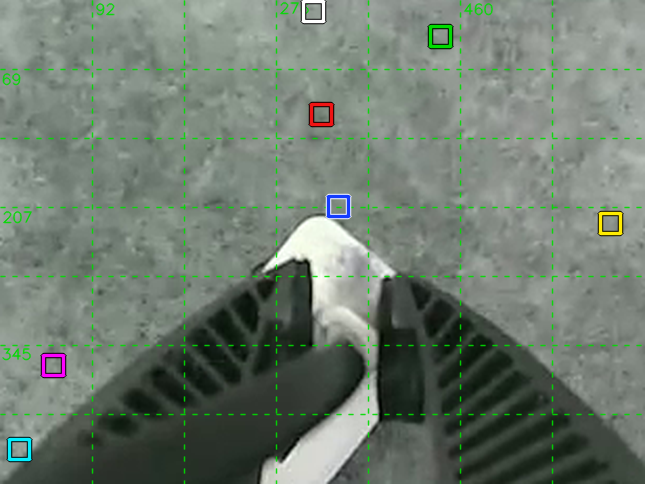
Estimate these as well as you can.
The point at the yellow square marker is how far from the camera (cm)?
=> 16.8 centimetres
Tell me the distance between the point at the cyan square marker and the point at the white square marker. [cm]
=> 9.8 centimetres
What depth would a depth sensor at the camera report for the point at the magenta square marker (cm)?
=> 18.4 centimetres
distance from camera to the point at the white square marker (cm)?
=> 18.4 centimetres
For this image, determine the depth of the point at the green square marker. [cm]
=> 17.9 centimetres
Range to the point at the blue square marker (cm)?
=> 17.8 centimetres
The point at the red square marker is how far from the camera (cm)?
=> 18.1 centimetres
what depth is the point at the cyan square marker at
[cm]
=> 18.4 centimetres
